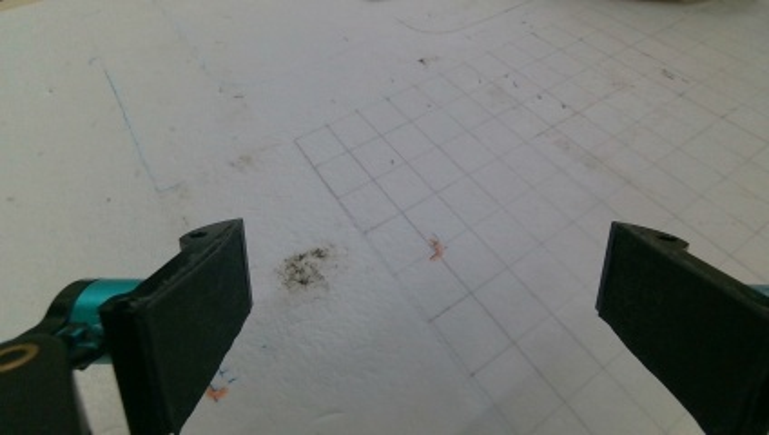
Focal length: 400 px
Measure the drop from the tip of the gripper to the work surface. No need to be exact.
about 47 millimetres
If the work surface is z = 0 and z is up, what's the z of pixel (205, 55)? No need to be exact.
about 0 millimetres
